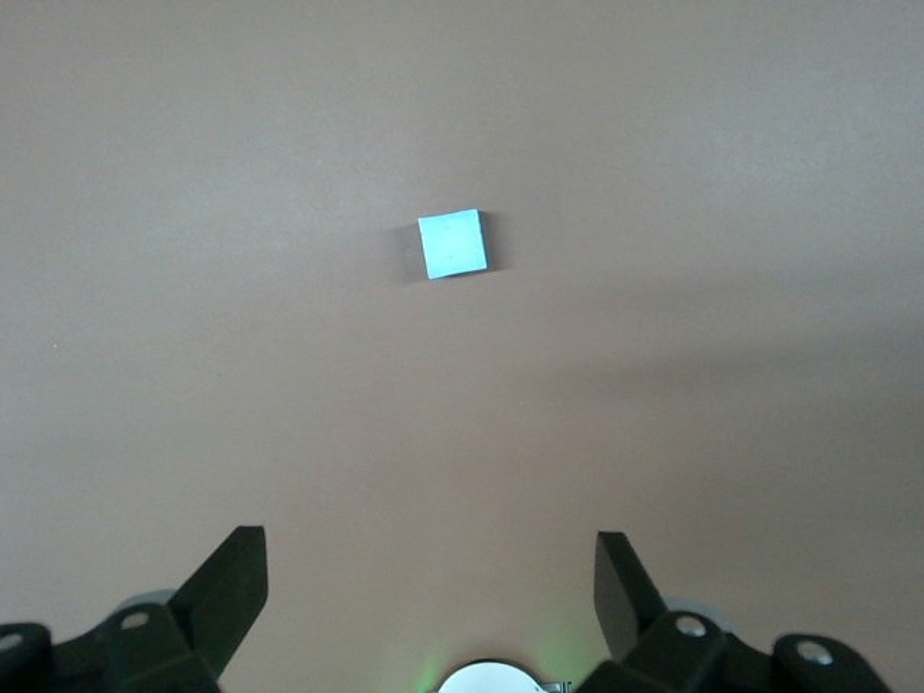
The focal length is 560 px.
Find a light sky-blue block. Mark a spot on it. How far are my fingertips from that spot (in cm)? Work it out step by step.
Where the fingertips would meet: pixel (431, 564), depth: about 16.4 cm
Light sky-blue block: pixel (454, 244), depth: about 55.5 cm
Forward = object depth - fingertip depth = 55.5 - 16.4 = 39.1 cm
Right of the fingertips: about -0.2 cm
Down from the fingertips: about -16.9 cm
Straight-line distance = sqrt(forward^2 + right^2 + down^2) = sqrt(39.1^2 + (-0.2)^2 + (-16.9)^2) = 42.6 cm
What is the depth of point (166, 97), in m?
0.59
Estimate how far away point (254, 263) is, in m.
0.62
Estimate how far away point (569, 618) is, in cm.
69.5
